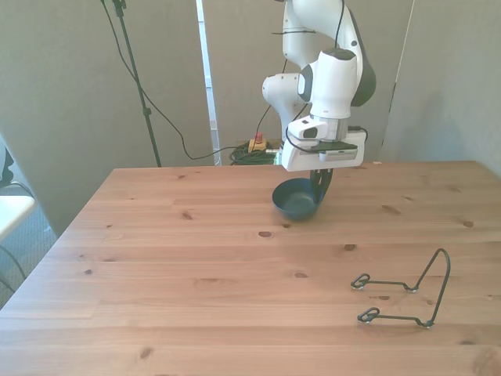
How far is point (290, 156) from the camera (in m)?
0.673
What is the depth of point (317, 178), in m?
0.732
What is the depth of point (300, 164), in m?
0.692
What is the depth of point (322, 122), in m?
0.646
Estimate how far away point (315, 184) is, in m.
0.737
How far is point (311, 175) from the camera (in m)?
0.742
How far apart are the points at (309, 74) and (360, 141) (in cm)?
19.0
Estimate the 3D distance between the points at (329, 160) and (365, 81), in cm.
19.3
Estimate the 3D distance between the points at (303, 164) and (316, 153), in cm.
3.7
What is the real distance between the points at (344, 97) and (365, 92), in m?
0.117
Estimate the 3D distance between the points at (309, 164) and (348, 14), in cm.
38.0
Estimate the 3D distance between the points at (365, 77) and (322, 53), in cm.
14.0
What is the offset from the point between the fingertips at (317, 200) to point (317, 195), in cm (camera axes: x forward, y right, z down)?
-2.1, -0.5, -1.4
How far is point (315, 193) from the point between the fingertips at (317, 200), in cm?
3.0
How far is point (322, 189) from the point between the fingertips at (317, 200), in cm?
3.8
